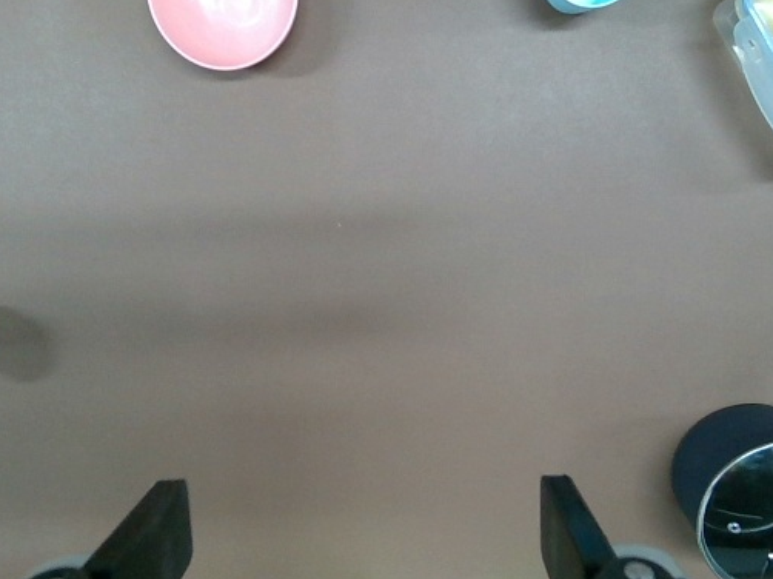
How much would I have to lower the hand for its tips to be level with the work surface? 44.7 centimeters
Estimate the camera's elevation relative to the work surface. 59.4 centimeters
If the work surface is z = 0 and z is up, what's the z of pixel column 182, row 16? 3.1 centimeters
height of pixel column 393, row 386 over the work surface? 0.0 centimeters
